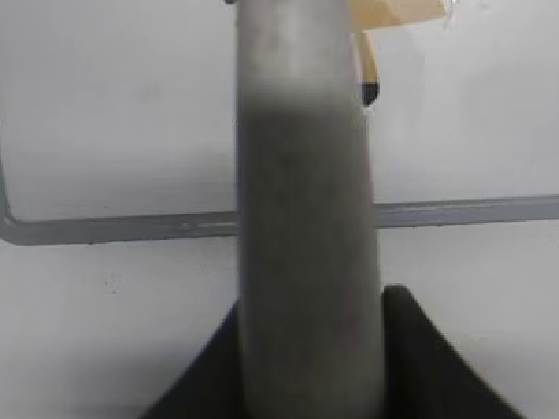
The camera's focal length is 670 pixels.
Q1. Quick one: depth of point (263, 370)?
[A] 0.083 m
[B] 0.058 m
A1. A

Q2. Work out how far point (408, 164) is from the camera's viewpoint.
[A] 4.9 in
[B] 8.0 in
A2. B

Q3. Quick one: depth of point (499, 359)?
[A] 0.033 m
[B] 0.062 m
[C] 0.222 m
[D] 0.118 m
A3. C

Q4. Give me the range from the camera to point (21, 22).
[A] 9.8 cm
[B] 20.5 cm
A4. B

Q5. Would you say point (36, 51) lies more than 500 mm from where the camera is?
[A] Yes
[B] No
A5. B

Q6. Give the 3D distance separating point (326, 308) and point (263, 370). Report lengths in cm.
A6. 1.1 cm.

